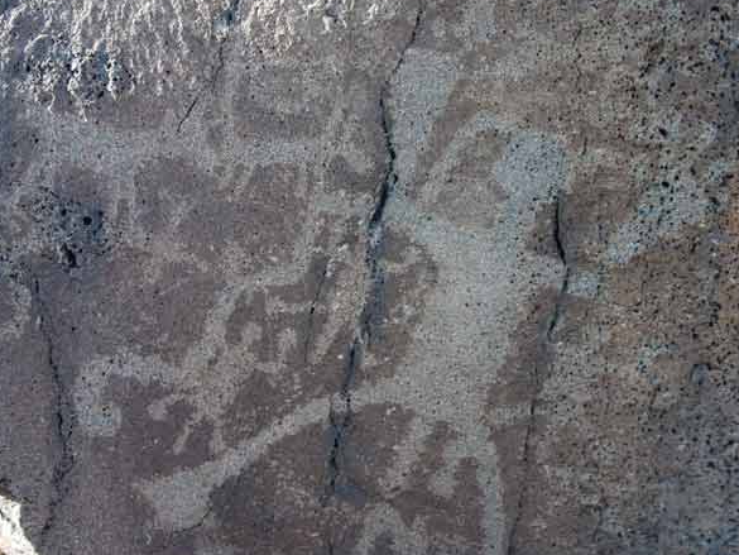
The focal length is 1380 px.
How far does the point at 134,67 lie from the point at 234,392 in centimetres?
49

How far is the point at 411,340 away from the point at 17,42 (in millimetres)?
705

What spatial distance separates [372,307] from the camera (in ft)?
6.47

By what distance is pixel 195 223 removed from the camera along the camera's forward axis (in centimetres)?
198

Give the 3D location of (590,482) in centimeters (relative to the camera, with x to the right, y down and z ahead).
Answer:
(32, 30, 198)

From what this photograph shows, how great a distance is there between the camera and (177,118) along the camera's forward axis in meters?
1.97

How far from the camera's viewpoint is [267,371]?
6.57ft

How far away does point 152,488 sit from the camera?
2.04 metres

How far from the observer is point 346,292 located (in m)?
1.97

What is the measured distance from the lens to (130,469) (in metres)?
2.03

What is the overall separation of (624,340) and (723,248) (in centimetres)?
19

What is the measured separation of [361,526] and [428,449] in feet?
0.54

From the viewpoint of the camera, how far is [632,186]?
1882mm

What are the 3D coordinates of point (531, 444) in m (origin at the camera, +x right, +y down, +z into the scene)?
(0.23, 0.24, 1.98)

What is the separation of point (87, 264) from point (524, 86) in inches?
26.4

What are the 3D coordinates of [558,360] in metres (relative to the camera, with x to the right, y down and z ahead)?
(0.27, 0.12, 1.94)

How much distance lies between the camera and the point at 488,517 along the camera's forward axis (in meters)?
2.02

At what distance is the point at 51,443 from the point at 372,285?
0.52 m
